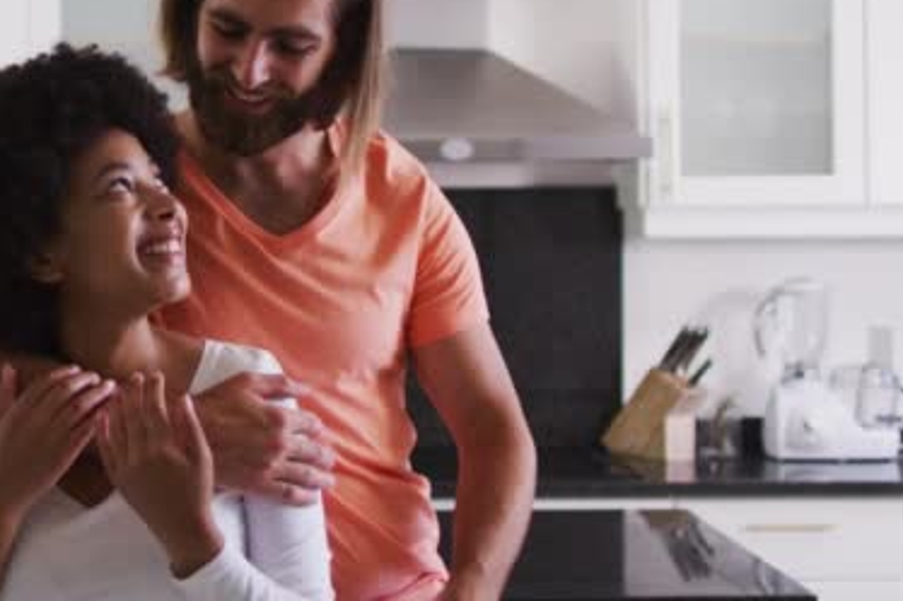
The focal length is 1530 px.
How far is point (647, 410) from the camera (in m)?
3.31
